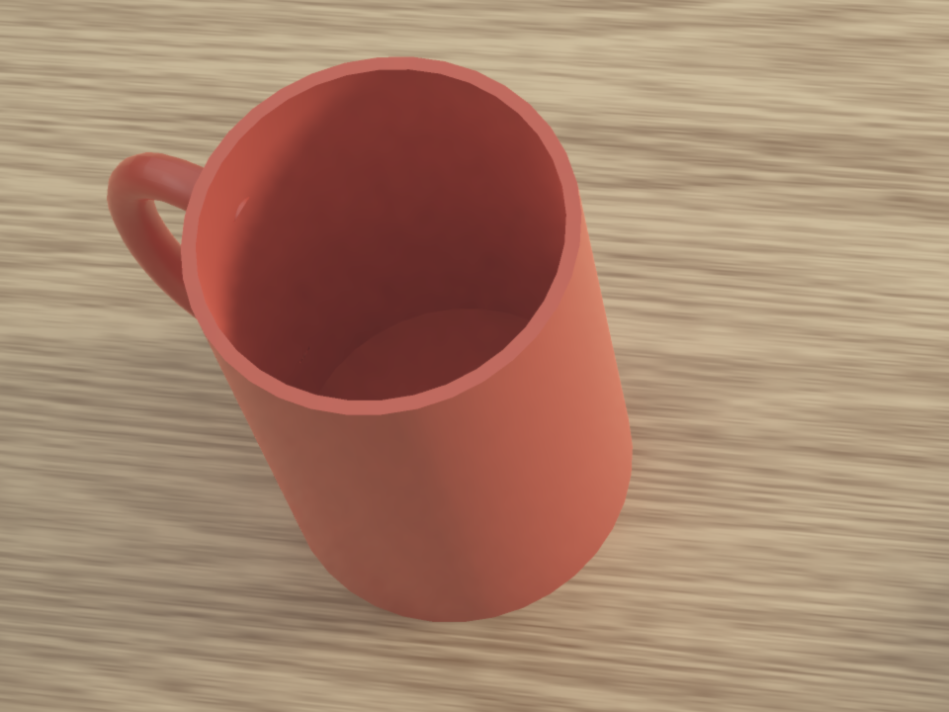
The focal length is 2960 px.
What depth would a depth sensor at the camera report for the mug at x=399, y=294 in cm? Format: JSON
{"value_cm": 68.3}
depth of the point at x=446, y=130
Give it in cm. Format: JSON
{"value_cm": 61.7}
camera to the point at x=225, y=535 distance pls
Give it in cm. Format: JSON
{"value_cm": 68.1}
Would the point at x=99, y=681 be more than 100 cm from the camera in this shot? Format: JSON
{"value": false}
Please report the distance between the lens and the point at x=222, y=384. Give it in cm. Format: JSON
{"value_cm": 69.8}
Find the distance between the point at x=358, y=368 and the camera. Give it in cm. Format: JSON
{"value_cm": 69.1}
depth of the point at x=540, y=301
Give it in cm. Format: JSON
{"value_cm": 67.5}
